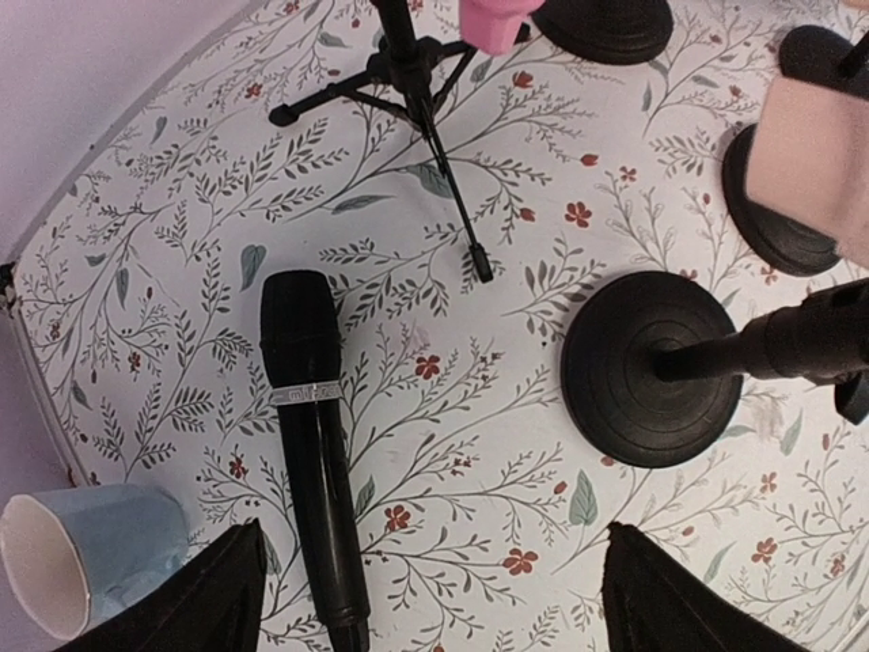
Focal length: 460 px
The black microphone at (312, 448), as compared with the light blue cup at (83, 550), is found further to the right in the image.
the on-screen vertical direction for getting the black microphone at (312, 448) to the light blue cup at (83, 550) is down
